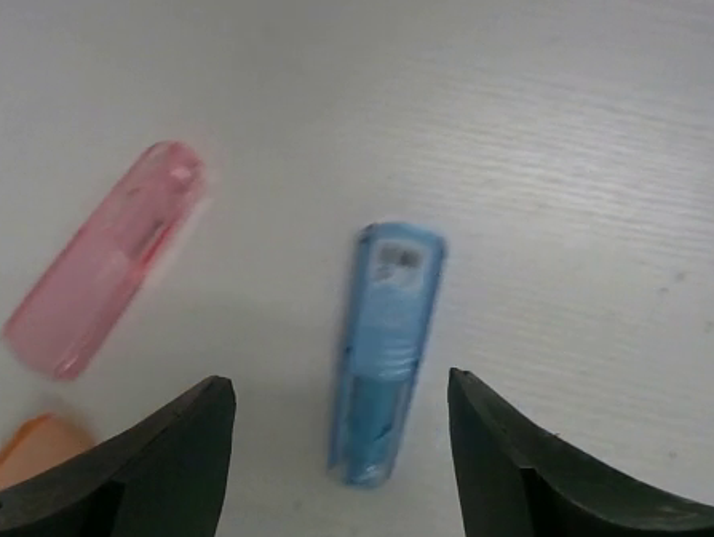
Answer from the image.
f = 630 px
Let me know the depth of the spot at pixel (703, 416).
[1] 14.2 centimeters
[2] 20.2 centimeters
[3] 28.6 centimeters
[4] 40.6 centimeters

2

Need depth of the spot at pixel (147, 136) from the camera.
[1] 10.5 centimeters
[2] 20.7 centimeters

2

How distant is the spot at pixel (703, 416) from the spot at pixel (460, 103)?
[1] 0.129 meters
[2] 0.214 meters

1

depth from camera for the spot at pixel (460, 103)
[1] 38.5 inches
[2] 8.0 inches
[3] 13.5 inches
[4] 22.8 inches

2

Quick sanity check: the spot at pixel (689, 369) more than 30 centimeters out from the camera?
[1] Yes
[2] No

2

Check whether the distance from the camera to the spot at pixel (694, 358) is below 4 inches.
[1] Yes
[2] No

2

